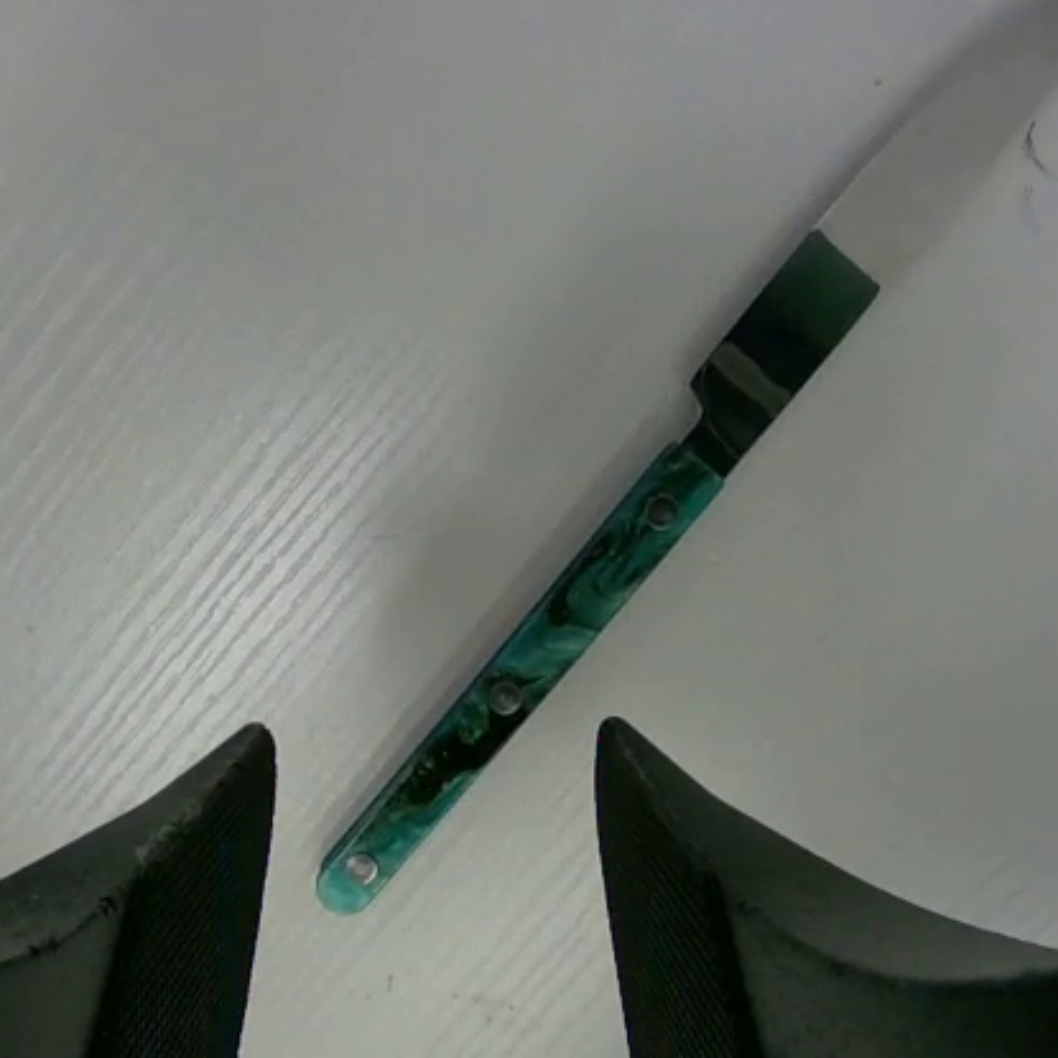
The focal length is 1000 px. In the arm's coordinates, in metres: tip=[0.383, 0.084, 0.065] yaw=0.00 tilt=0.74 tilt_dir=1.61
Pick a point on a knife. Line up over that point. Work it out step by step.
Knife: pixel (913, 184)
Spot straight below the gripper: (440, 670)
Offset right in the image ≈ 0.089 m
Offset up in the image ≈ 0.093 m
Image right, in the arm's axes = (cos(yaw), sin(yaw)) = (cos(0.00), sin(0.00)) = (1.000, 0.000)
Image up, in the arm's axes = (-sin(yaw), cos(yaw)) = (0.000, 1.000)
Move = offset right × image right + offset up × image up = 0.089 × (1.000, 0.000) + 0.093 × (0.000, 1.000) = (0.089, 0.093) m
Goal = tip + move = (0.383, 0.084) + (0.089, 0.093) = (0.472, 0.177) m
Length of the move = √(0.089² + 0.093²) = 0.129 m
Already lined up (within 0.02 m)? 0.129 ≥ 0.02, so no
